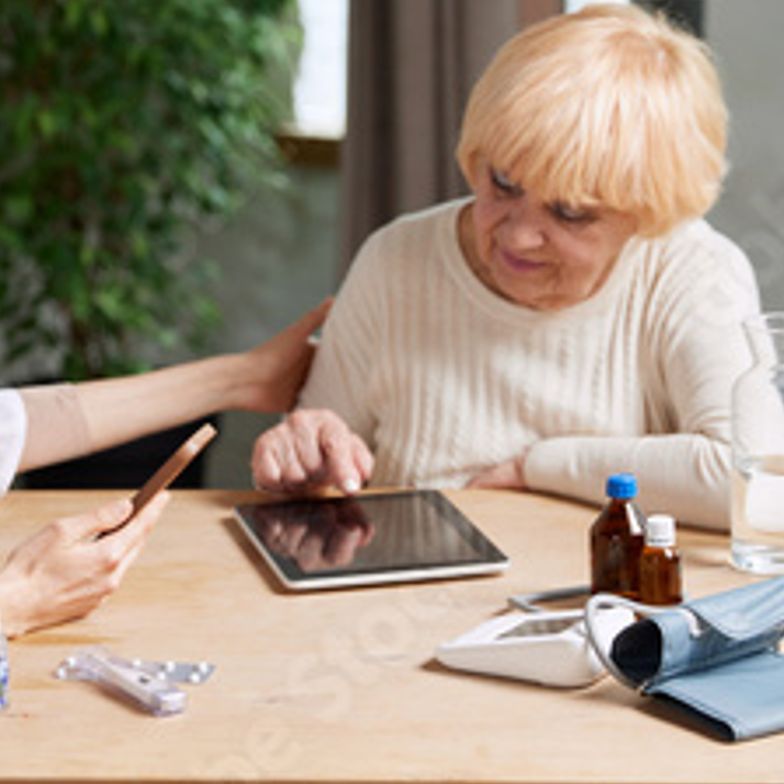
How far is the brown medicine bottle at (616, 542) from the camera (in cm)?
205.9
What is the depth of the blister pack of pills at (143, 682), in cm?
191.7
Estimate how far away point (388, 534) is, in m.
2.277
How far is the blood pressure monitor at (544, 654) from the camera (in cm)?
189.7
